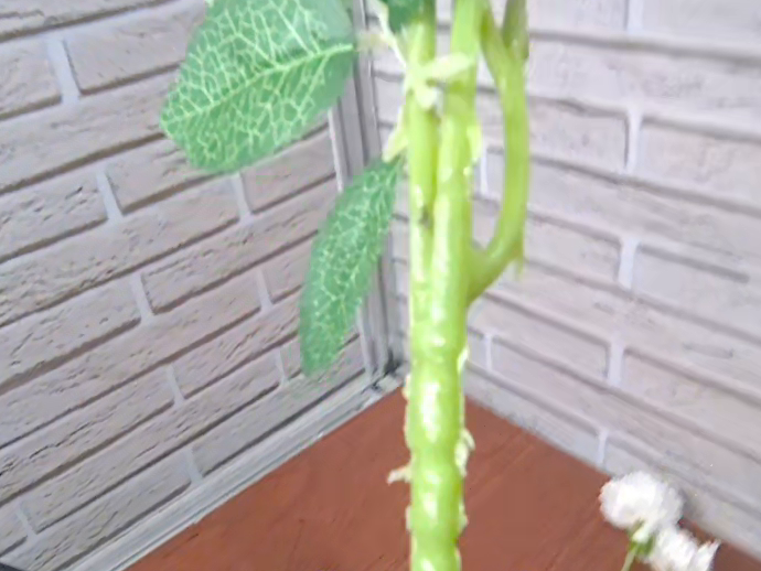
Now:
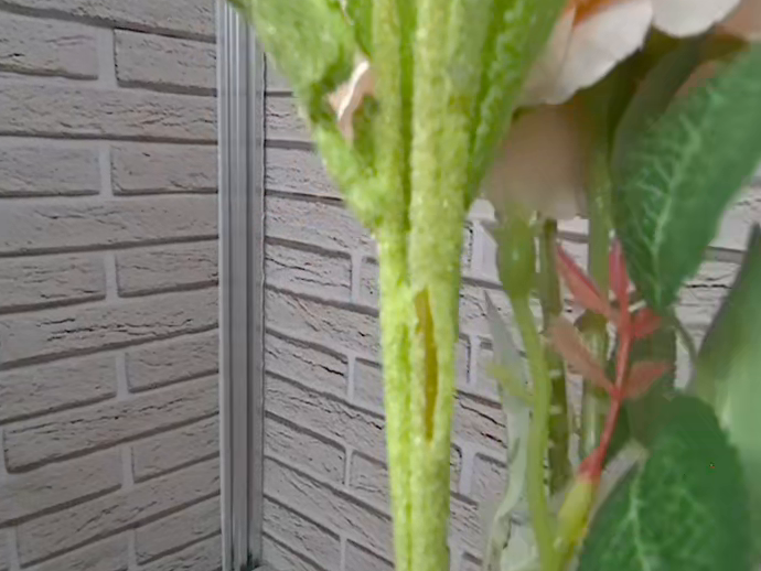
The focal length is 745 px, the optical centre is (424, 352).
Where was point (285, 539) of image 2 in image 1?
hidden
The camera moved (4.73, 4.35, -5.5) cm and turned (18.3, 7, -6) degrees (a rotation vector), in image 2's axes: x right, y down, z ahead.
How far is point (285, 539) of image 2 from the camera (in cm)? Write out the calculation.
Same point in image 1: hidden, so can't triangulate
Depth ≈ 86.1 cm
